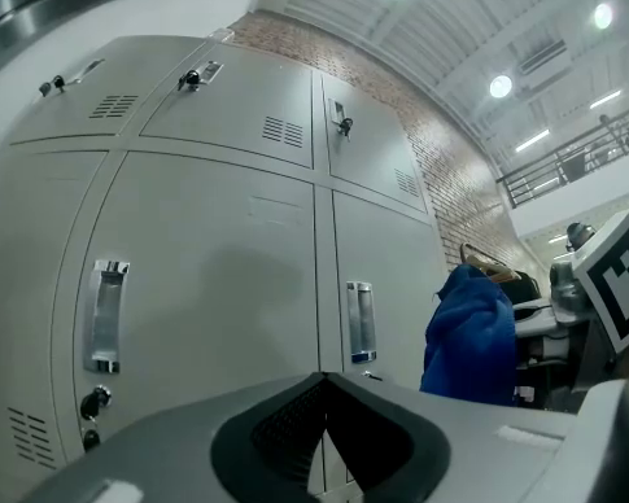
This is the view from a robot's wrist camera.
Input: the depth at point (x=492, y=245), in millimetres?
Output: 2235 millimeters
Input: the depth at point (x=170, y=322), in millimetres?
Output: 157 millimeters
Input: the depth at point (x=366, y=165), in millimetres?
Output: 381 millimeters
